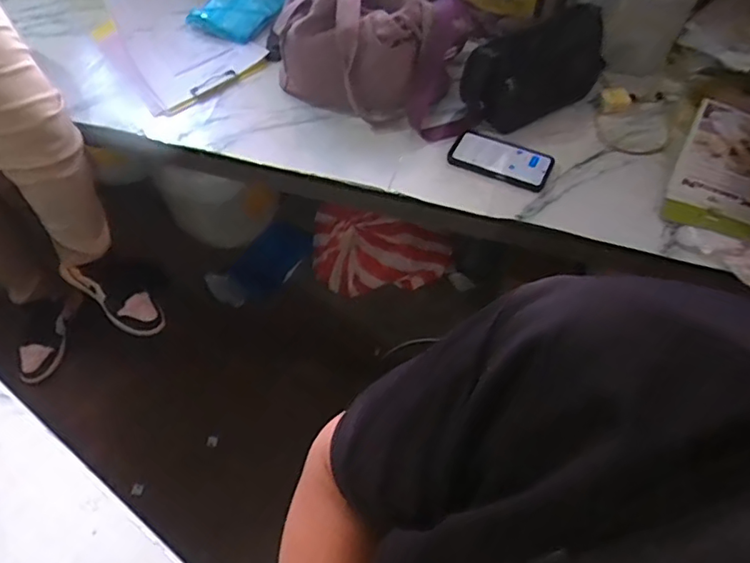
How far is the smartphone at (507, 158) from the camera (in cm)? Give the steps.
Opposite edges: (452, 144), (549, 176)
True size across the view ≈ 17.0 cm
Apparent size = √((549 - 452)² + (176 - 144)²) = 102 px
Focal length ≈ 560 px
Depth = focal length · true size / apparent size = 560 · 17.0 / 102 = 93.3 cm
